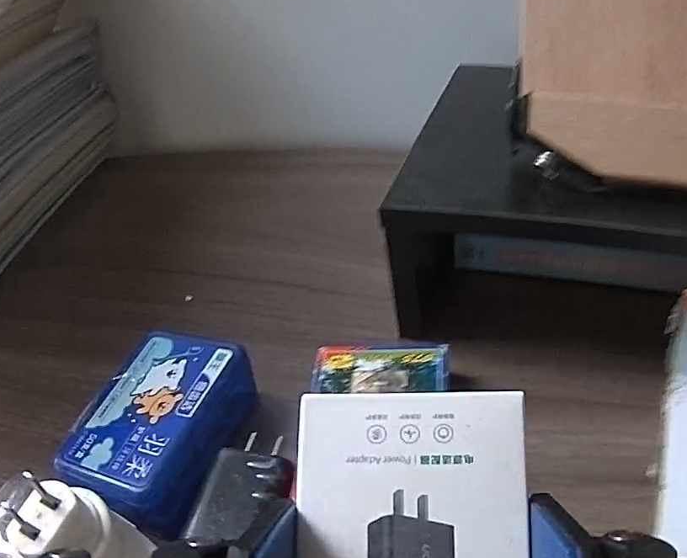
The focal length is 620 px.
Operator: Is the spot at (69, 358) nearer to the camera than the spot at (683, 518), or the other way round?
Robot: spot at (683, 518)
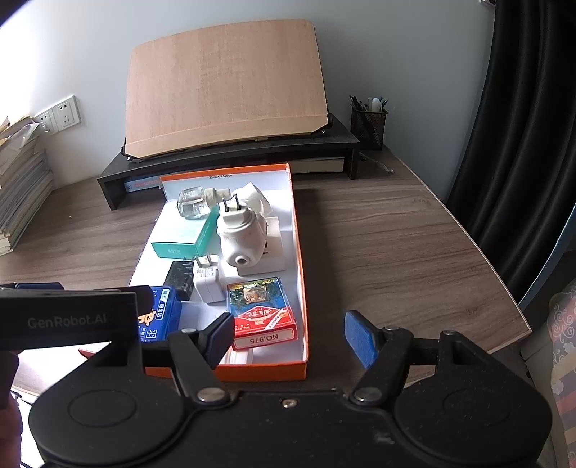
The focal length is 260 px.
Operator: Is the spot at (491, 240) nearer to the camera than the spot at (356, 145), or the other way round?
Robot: spot at (356, 145)
